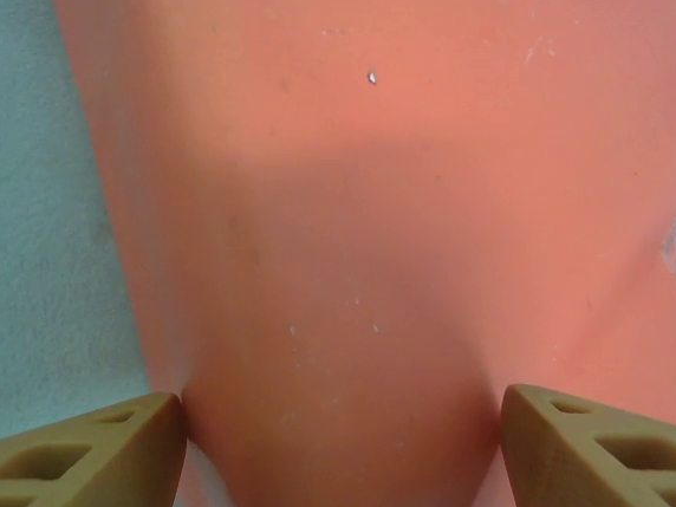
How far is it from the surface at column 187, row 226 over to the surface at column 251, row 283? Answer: 14mm
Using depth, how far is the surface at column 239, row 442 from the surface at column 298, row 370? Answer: 17mm
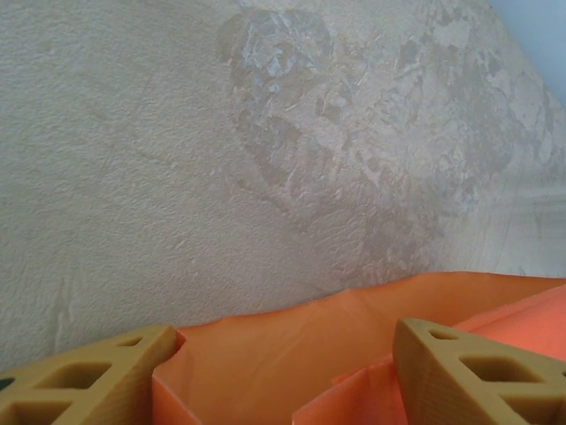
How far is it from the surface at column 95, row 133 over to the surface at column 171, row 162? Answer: 21mm
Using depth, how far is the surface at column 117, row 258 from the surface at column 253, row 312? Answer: 48mm
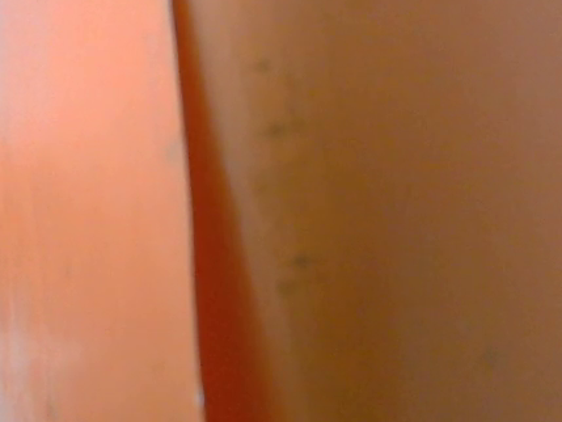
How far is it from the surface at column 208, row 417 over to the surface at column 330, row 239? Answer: 20mm
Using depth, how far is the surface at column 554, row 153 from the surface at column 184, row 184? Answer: 44mm
